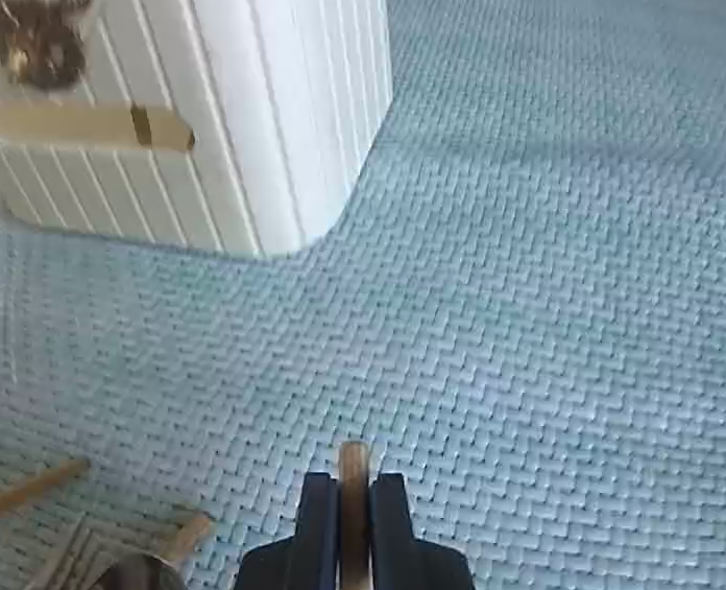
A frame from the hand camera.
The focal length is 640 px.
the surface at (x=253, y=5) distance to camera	153 mm
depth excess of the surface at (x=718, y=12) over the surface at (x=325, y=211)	112 mm
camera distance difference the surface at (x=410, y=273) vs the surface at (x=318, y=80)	30 mm
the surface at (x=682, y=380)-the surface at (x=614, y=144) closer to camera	The surface at (x=682, y=380)
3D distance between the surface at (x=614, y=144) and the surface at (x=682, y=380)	116 mm
